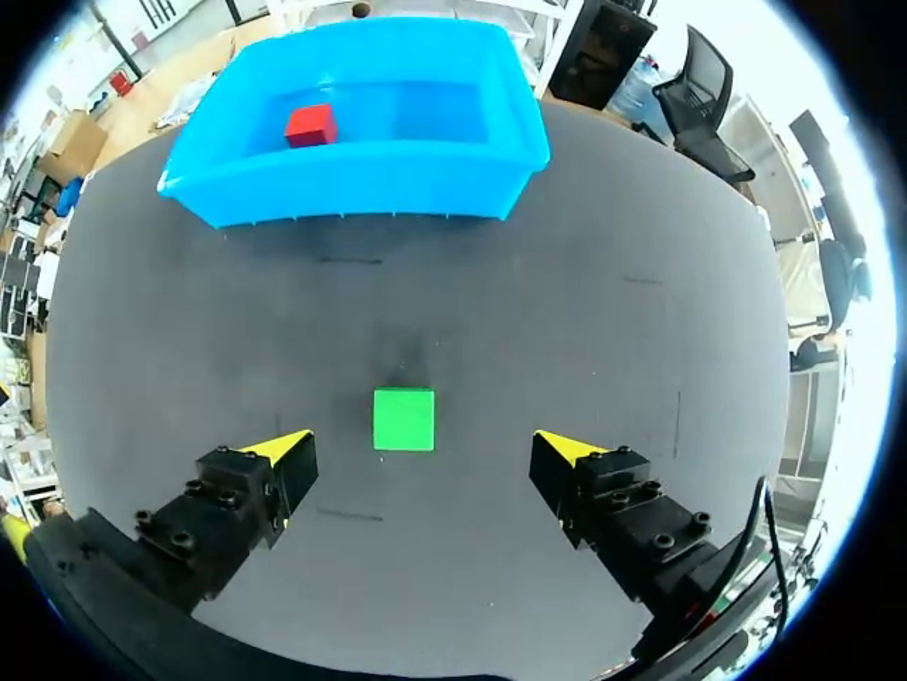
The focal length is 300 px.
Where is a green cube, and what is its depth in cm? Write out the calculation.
Position in the image: (403, 420)
Opposite edges: (373, 419), (434, 419)
Size in pixels = 434 − 373 = 61 px
True size ≈ 2.9 cm
Depth = focal length × true size / size in pixels = 300 × 2.9 / 61 = 14.3 cm
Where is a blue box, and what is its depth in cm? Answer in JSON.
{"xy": [355, 179], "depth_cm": 13.8}
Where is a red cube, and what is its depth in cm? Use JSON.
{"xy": [312, 125], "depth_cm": 15.3}
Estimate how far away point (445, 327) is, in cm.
17.1
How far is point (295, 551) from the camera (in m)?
0.145
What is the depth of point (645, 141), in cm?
21.2
